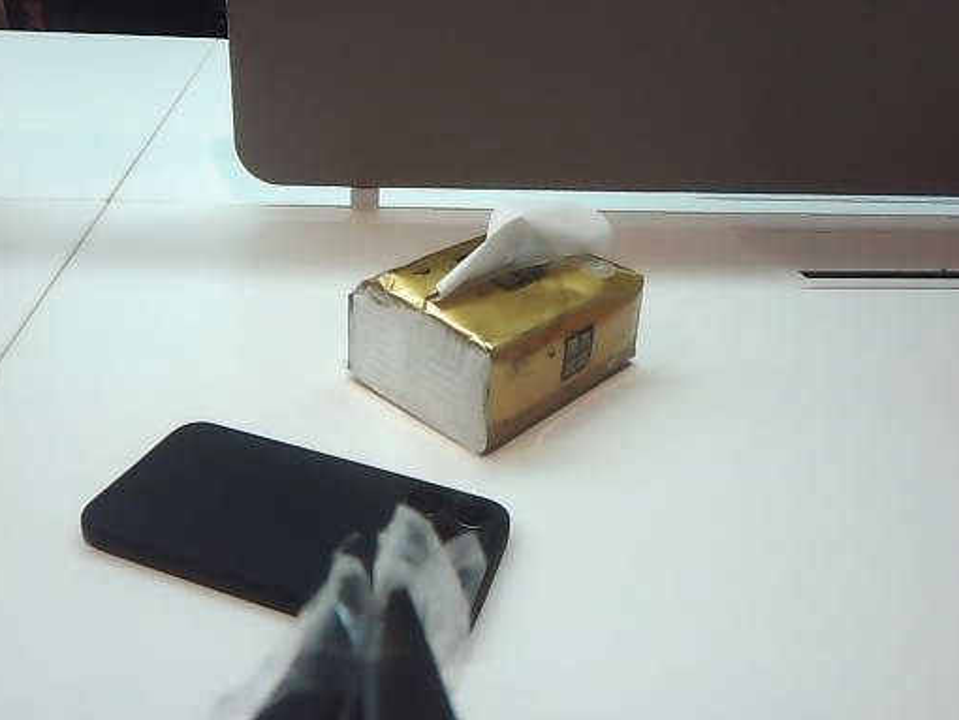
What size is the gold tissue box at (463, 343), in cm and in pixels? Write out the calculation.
Physical span ≈ 15.3 cm
Endpoints: (349, 326), (621, 367)
Span in pixels = √((621 - 349)² + (367 - 326)²) = 275 px
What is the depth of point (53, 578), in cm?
32.2
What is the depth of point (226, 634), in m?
0.30
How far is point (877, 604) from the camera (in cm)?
33.6
